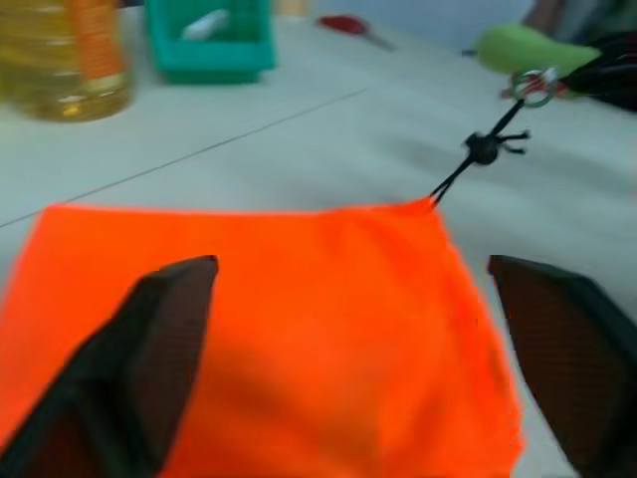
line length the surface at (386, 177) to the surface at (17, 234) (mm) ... 242
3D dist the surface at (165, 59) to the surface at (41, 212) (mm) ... 198
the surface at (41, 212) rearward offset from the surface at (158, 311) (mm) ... 162
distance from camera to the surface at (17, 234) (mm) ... 213
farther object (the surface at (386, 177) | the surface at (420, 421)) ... surface at (386, 177)
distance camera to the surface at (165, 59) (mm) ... 356
